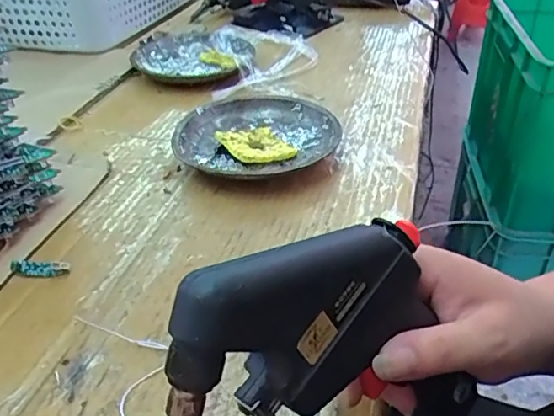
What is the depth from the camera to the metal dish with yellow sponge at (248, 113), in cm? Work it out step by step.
Edges: (170, 145), (341, 128)
Physical span parallel to the image plane: about 16.2 cm
Apparent span = sqrt((341 - 170)^2 + (145 - 128)^2) = 172 px
Focal length: about 550 px
Distance = focal length * physical span / apparent span = 550 * 16.2 / 172 = 51.8 cm
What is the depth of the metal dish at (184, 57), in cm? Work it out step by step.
Edges: (129, 57), (252, 57)
Physical span parallel to the image plane: about 15.6 cm
Apparent span = 252 - 129 = 123 px
Distance = focal length * physical span / apparent span = 550 * 15.6 / 123 = 69.8 cm
